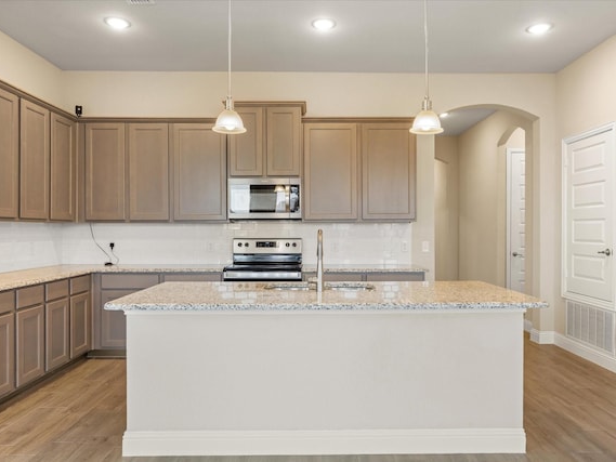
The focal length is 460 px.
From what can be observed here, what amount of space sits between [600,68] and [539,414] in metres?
3.10

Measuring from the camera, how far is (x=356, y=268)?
4.38m

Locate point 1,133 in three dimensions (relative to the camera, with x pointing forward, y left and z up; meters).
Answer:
(3.50, 2.30, 0.73)

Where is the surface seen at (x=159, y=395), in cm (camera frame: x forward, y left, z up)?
(251, 81, -89)

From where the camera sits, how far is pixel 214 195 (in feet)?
14.9

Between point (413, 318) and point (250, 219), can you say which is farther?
point (250, 219)

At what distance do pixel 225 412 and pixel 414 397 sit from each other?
3.38 ft

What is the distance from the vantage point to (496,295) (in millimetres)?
2476

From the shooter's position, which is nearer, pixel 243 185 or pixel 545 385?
pixel 545 385

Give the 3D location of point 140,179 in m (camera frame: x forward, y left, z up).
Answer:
(4.58, 1.66, 0.52)

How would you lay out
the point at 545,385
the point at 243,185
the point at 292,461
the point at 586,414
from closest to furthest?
the point at 292,461
the point at 586,414
the point at 545,385
the point at 243,185

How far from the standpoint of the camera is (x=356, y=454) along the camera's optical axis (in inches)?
96.6

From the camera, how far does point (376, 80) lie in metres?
4.88

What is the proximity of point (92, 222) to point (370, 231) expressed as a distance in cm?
289

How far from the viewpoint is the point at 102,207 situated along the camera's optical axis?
4.58 m

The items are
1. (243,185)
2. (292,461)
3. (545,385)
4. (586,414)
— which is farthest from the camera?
(243,185)

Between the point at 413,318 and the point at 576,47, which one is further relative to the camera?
the point at 576,47

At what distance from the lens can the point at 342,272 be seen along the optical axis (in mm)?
4293

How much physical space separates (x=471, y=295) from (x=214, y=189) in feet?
9.37

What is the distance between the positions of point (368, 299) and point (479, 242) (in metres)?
5.20

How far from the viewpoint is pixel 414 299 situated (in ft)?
7.77

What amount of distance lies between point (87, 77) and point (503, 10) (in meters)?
4.10

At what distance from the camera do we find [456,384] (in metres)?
2.48
